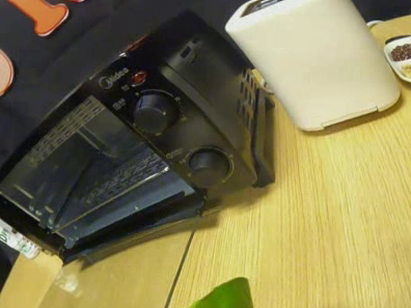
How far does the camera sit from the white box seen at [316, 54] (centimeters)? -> 27.3 centimeters
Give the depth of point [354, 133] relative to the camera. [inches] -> 12.1 inches
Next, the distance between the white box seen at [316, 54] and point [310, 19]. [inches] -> 1.5 inches
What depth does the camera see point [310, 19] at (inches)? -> 10.0 inches
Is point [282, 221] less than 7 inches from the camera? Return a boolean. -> false
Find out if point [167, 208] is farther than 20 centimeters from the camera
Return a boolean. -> true
